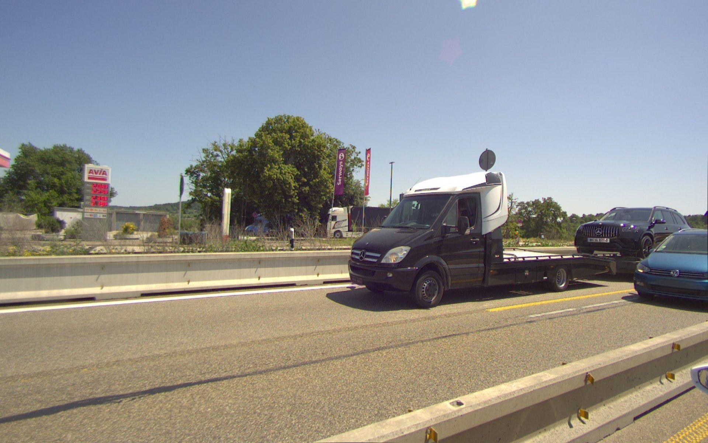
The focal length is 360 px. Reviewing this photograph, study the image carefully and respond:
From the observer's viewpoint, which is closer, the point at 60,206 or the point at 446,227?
the point at 446,227

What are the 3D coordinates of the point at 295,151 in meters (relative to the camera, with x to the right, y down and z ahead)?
(-5.25, -5.96, 31.24)

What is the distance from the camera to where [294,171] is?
3085cm

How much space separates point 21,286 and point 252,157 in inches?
1058

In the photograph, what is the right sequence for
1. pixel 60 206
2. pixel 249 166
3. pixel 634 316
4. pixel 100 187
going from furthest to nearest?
1. pixel 60 206
2. pixel 249 166
3. pixel 100 187
4. pixel 634 316

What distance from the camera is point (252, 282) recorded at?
8.33 m

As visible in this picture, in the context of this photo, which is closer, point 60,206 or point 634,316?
point 634,316

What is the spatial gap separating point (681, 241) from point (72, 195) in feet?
190

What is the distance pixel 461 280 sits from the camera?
741 cm

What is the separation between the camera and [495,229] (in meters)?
7.75

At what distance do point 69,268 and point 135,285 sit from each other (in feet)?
3.56

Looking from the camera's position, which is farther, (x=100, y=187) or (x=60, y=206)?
(x=60, y=206)

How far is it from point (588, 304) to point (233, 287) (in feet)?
24.3

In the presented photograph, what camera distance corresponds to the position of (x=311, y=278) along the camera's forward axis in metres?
9.06

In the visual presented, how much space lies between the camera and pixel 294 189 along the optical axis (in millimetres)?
30582

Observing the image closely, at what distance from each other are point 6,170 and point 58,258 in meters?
55.4

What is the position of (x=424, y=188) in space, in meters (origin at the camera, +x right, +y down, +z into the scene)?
(1.60, -0.80, 8.56)

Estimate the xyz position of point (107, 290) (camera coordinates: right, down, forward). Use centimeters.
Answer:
(-473, 121, 690)

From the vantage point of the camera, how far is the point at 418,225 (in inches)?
295

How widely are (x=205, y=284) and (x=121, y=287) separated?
1532mm

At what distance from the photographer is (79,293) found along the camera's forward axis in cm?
668

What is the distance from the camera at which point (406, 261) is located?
6880 mm

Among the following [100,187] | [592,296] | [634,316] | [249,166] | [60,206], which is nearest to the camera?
[634,316]
